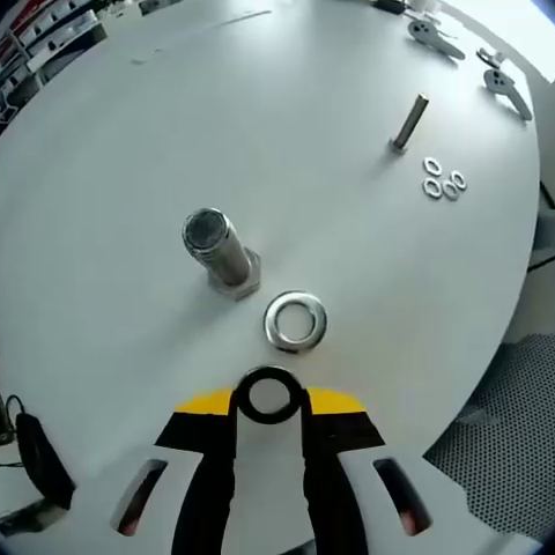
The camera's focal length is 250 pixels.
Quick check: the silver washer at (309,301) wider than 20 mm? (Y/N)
Y

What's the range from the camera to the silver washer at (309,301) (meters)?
0.144 m

